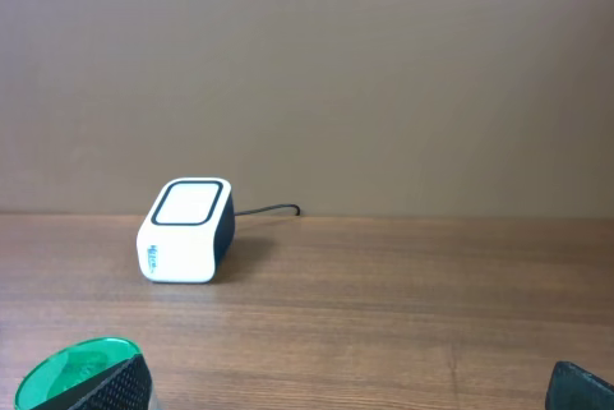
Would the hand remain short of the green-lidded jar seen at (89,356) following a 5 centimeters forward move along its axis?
Yes

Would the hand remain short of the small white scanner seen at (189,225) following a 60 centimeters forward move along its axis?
No

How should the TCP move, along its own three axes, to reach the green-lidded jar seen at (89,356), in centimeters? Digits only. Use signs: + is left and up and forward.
(15.8, -10.4, 12.2)

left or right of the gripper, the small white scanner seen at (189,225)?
left

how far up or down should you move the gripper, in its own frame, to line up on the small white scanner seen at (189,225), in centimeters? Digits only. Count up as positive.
-12.1

